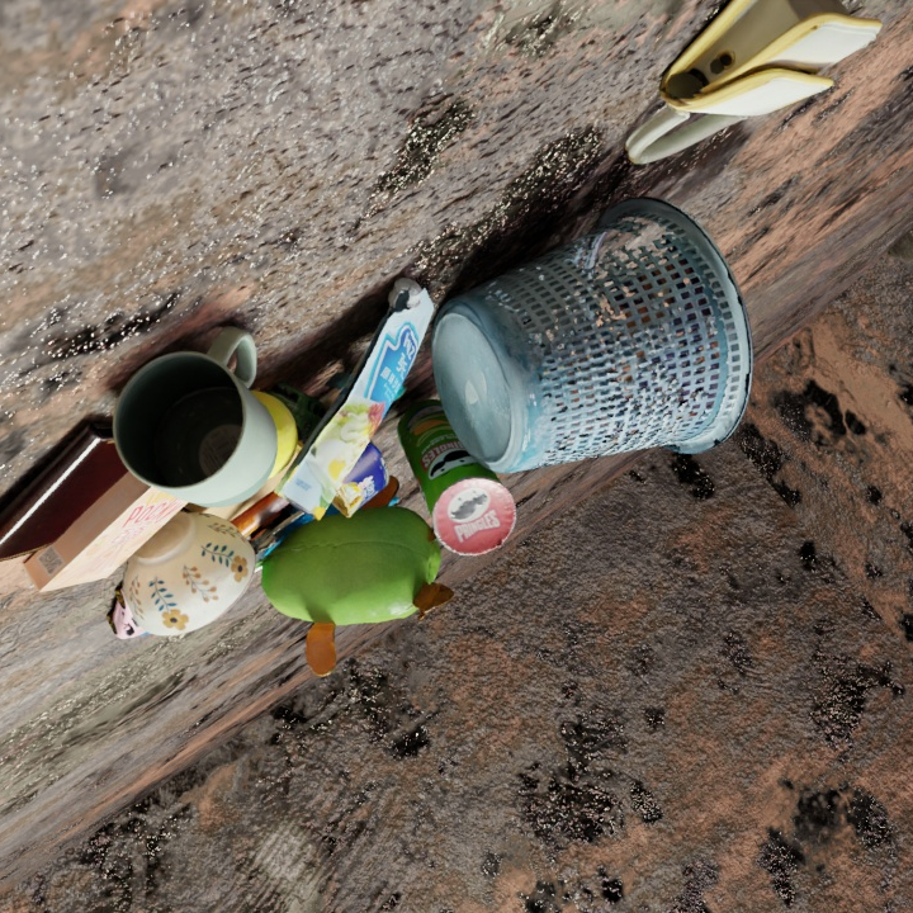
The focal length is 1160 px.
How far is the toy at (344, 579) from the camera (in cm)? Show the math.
Edges: (283, 614), (429, 525)
Real span across the line of sight ≈ 16.3 cm
Apparent span = √((429 - 283)² + (614 - 525)²) = 171 px
Distance from the camera = focal length · real span / apparent span = 1160 · 16.3 / 171 = 110.6 cm
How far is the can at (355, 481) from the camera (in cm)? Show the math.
Edges: (379, 449), (314, 518)
Real span across the line of sight ≈ 8.2 cm
Apparent span = √((379 - 314)² + (518 - 449)²) = 95 px
Distance from the camera = focal length · real span / apparent span = 1160 · 8.2 / 95 = 100.1 cm
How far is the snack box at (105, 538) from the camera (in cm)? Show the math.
Edges: (40, 591), (158, 489)
Real span across the line of sight ≈ 11.6 cm
Apparent span = √((158 - 40)² + (591 - 489)²) = 156 px
Distance from the camera = focal length · real span / apparent span = 1160 · 11.6 / 156 = 86.3 cm
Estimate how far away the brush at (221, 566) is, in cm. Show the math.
Edges: (126, 638), (270, 495)
Real span across the line of sight ≈ 21.4 cm
Apparent span = √((270 - 126)² + (638 - 495)²) = 203 px
Distance from the camera = focal length · real span / apparent span = 1160 · 21.4 / 203 = 122.3 cm
